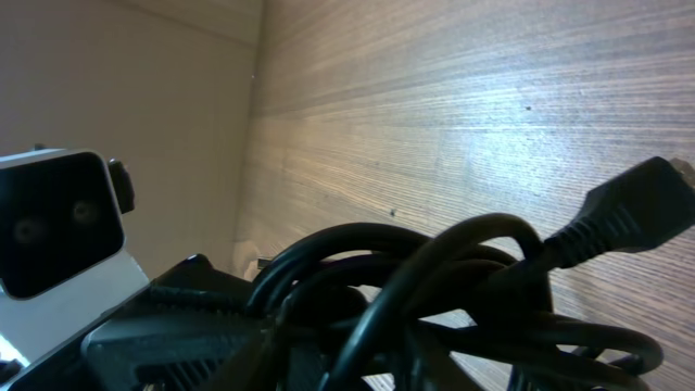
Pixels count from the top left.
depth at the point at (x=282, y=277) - 0.110 meters
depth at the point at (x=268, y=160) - 0.719 meters
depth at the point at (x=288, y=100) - 0.655 meters
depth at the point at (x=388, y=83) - 0.408 meters
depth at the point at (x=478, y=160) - 0.300 meters
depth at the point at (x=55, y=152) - 0.122 meters
